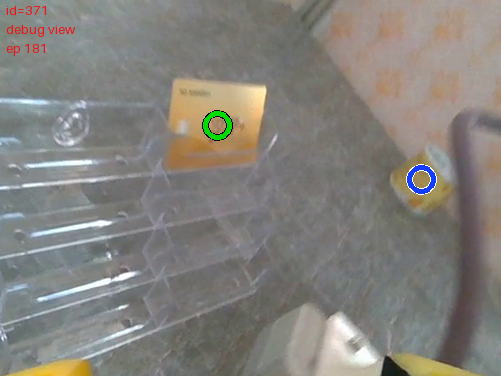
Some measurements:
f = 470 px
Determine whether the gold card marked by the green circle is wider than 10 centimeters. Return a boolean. false
